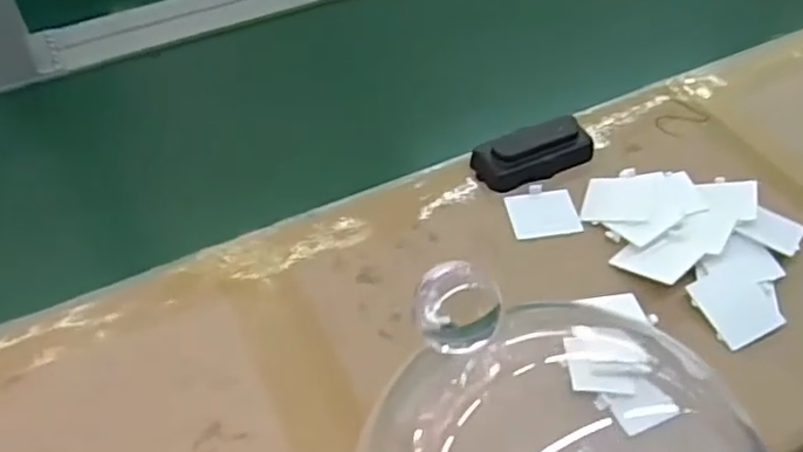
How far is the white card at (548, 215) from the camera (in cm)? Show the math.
Opposite edges: (507, 212), (577, 212)
True size ≈ 6.0 cm
Apparent size = 577 - 507 = 70 px
Focal length ≈ 710 px
Distance from the camera = focal length * true size / apparent size = 710 * 6.0 / 70 = 60.9 cm
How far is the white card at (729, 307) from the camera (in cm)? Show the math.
Opposite edges: (705, 317), (782, 276)
True size ≈ 6.5 cm
Apparent size = sqrt((782 - 705)^2 + (317 - 276)^2) = 87 px
Distance from the camera = focal length * true size / apparent size = 710 * 6.5 / 87 = 53.0 cm
